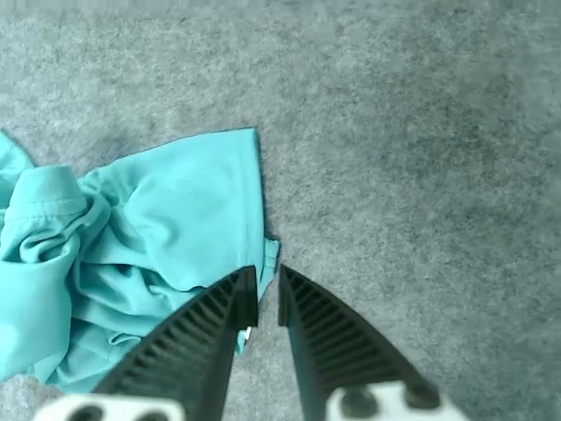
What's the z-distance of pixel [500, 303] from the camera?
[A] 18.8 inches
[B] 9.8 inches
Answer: B
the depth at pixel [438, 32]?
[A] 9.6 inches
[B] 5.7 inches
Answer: A
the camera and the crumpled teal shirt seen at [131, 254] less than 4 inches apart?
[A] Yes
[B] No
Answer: B
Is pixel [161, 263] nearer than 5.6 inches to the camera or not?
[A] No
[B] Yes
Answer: A
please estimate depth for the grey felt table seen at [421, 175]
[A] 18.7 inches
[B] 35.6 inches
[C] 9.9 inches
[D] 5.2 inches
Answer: C
